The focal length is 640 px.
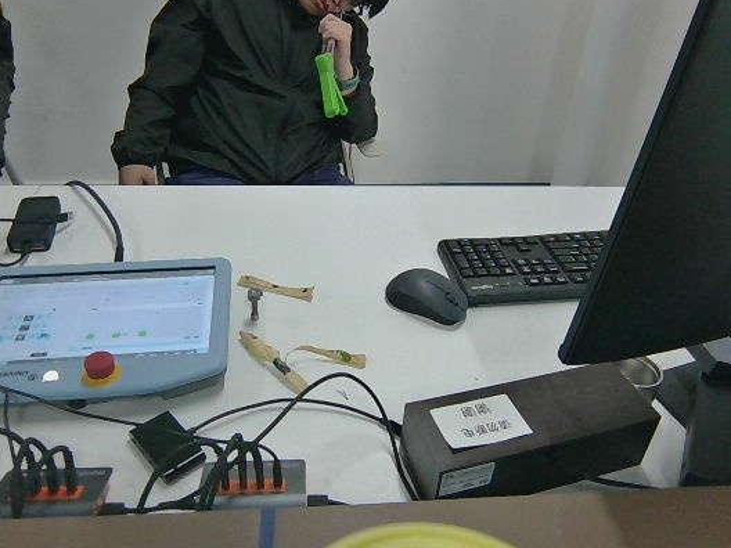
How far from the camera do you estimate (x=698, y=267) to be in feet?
1.682

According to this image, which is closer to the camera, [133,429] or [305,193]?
[133,429]

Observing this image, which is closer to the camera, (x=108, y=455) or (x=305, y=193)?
(x=108, y=455)

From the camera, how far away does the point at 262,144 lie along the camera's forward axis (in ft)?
4.769

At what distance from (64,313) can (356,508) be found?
450 millimetres

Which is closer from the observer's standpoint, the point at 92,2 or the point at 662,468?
the point at 662,468

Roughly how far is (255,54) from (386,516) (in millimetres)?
1233

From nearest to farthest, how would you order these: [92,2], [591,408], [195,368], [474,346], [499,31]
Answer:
[591,408]
[195,368]
[474,346]
[92,2]
[499,31]

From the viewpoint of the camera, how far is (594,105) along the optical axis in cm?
205.6

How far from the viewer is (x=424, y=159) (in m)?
2.442

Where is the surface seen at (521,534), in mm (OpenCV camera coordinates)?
(108, 181, 450)

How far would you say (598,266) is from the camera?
0.489 metres

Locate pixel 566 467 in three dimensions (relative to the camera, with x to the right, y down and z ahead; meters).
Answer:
(0.179, 0.172, 0.577)

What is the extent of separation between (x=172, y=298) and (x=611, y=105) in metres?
1.719

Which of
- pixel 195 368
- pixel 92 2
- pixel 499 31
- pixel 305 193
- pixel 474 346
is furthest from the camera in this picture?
pixel 499 31

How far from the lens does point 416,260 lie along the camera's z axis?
90.8 cm

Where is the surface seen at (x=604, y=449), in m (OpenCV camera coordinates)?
(0.220, 0.161, 0.597)

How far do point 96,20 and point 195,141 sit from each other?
0.869 metres

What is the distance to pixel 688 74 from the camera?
1.264 feet

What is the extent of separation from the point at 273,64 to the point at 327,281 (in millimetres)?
804

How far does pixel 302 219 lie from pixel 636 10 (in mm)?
1411

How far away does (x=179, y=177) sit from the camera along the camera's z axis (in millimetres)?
1471

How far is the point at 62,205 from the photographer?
97.6 centimetres
